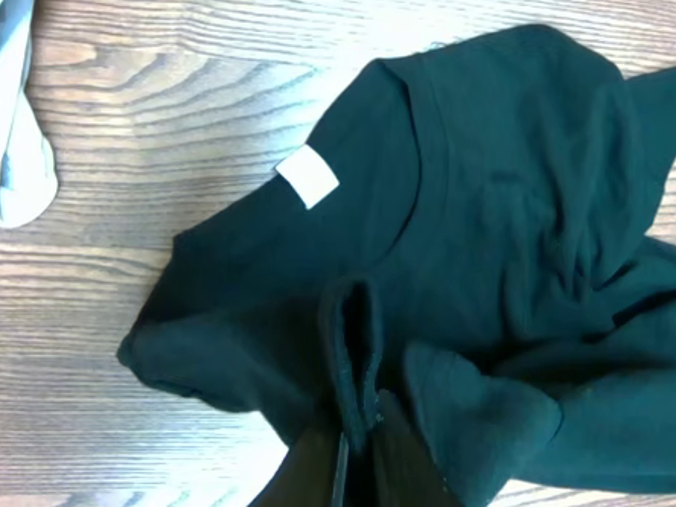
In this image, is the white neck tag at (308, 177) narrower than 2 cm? no
